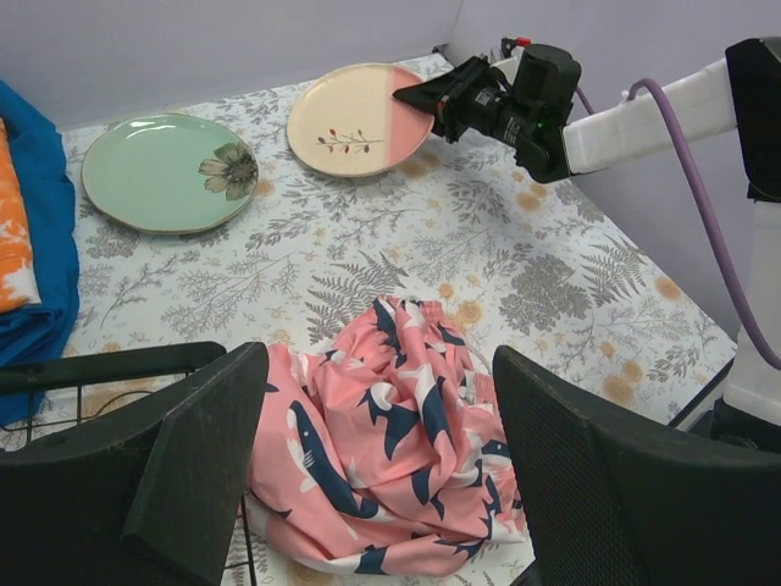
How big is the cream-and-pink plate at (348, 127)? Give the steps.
Actual size ≈ 17.7 cm
Edge pixels: (290, 141), (409, 106)
Size in pixels = √((409 − 290)² + (141 − 106)²) = 124 px
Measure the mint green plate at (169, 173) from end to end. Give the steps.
Actual size ≈ 19.6 cm
Edge pixels: (82, 174), (256, 174)
Size in pixels = 256 − 82 = 174 px
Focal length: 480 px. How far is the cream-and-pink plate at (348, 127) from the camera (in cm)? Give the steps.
Distance = focal length × actual size / size in pixels = 480 × 17.7 / 124 = 68.5 cm
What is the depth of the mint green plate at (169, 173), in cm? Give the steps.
Distance = focal length × actual size / size in pixels = 480 × 19.6 / 174 = 54.1 cm
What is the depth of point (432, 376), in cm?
40.9
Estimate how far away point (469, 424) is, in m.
0.404
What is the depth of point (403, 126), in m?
0.676
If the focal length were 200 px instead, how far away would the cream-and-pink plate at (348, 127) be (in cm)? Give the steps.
Distance = focal length × actual size / size in pixels = 200 × 17.7 / 124 = 28.5 cm
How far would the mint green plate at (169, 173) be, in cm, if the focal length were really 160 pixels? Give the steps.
Distance = focal length × actual size / size in pixels = 160 × 19.6 / 174 = 18.0 cm
